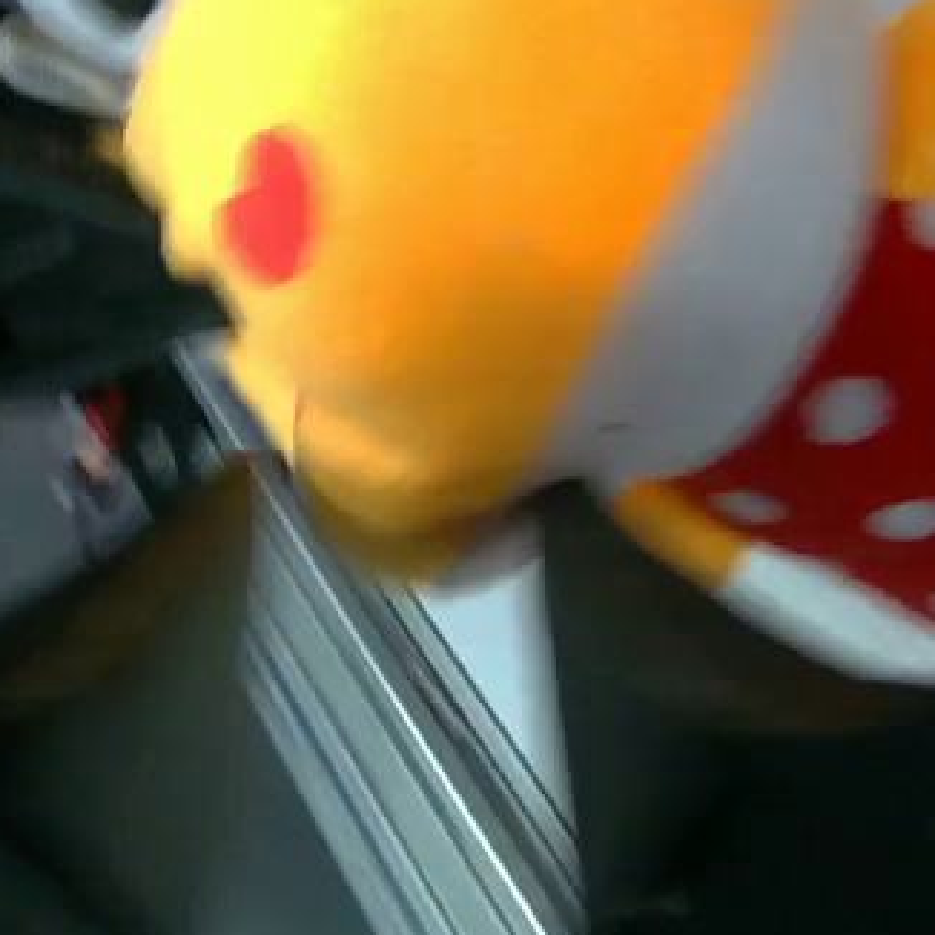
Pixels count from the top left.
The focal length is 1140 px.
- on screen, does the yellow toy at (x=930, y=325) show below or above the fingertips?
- above
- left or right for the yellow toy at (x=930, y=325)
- right
